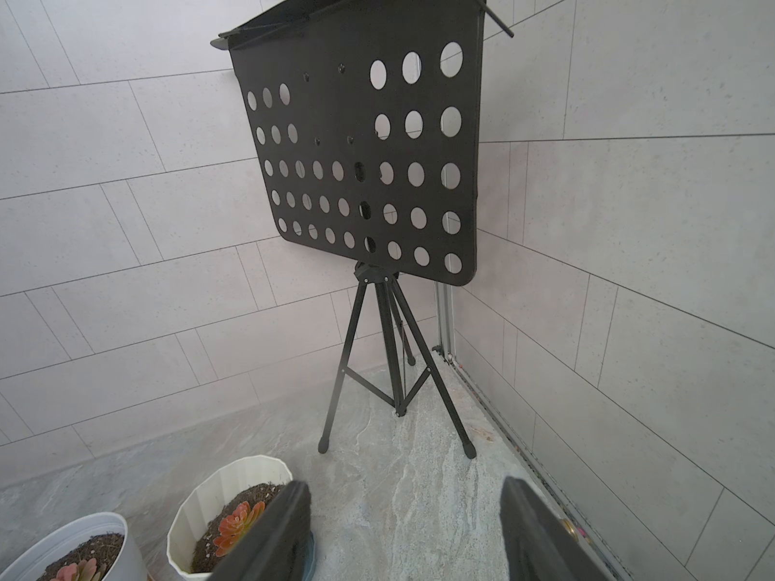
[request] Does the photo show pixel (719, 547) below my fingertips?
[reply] Yes.
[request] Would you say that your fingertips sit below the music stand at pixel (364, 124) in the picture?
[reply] Yes.
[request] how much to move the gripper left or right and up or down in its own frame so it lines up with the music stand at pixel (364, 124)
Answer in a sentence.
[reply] It's 4.8 cm to the left and 9.7 cm up in the gripper's frame.
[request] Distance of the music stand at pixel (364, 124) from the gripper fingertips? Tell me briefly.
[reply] That's about 36.6 cm.
